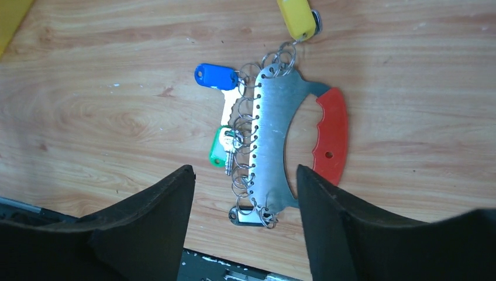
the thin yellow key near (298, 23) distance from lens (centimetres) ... 21
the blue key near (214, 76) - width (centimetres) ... 2
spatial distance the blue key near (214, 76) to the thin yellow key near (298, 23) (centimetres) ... 9
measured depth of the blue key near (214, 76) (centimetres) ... 25
